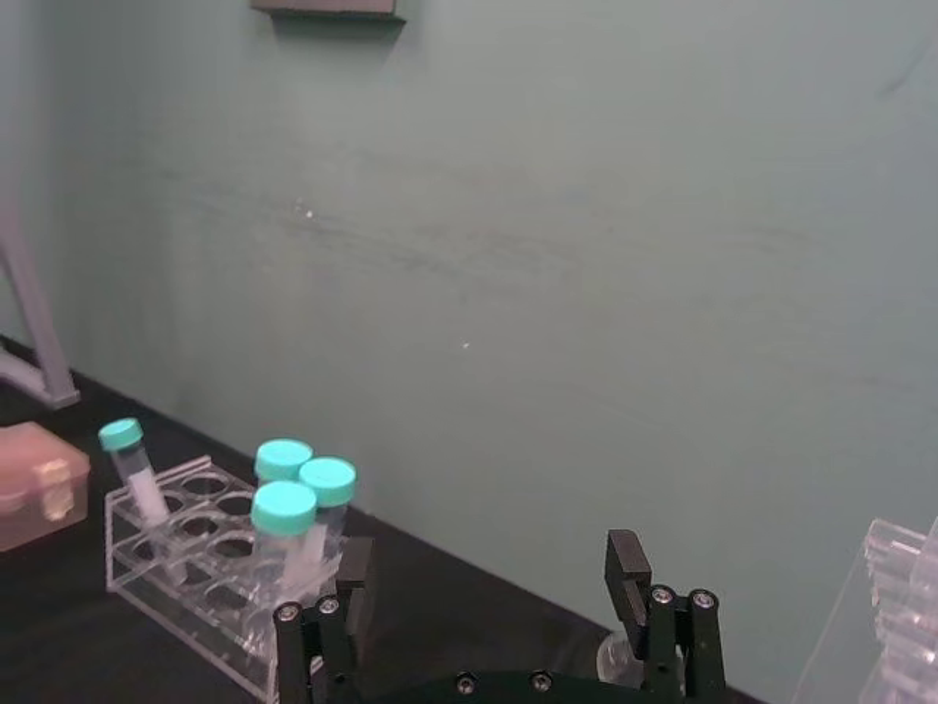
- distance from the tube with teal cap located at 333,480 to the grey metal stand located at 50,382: 43.1 centimeters.
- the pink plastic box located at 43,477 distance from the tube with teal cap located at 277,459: 20.0 centimeters.
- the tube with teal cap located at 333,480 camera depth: 34.2 centimeters.
